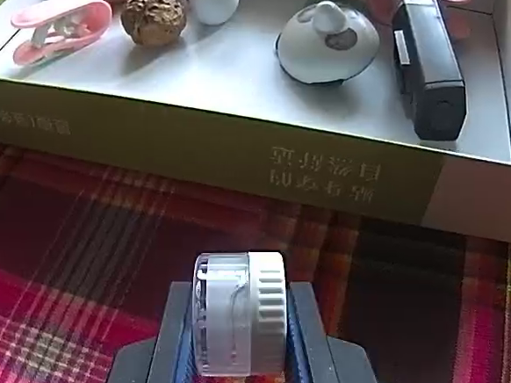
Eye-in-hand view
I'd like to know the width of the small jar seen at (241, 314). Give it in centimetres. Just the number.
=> 1.9
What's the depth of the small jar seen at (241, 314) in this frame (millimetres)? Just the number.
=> 102
